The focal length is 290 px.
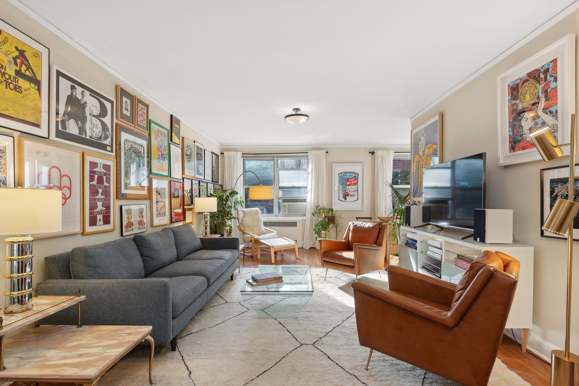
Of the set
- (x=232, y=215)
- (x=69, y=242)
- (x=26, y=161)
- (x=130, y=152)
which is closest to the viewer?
(x=26, y=161)

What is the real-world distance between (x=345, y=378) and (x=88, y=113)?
9.97ft

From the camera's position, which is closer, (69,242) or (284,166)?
(69,242)

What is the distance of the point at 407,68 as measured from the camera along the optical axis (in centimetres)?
302

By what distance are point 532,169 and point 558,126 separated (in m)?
0.39

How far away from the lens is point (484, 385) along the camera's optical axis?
5.29 feet

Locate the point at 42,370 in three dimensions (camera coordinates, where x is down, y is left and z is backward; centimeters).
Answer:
(90, 124, -147)

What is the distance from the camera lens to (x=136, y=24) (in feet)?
7.36

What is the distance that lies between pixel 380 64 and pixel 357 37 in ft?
1.93

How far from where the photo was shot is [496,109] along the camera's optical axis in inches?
110

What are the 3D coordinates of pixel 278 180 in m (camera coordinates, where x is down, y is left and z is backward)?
(-0.30, 0.29, -7.32)

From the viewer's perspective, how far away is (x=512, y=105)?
2572mm

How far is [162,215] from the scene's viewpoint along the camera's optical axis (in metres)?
3.97

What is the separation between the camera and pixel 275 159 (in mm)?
7273

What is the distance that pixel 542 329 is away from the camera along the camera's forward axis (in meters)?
2.29

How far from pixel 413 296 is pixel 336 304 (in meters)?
1.16

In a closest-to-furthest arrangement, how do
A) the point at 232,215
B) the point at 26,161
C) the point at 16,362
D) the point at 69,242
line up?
the point at 16,362
the point at 26,161
the point at 69,242
the point at 232,215

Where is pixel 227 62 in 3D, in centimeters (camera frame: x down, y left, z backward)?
(-128, 60, -285)

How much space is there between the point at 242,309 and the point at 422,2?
10.5 ft

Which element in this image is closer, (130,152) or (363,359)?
(363,359)

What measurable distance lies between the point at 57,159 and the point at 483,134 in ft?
12.8

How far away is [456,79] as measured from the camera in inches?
129

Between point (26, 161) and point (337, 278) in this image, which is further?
point (337, 278)
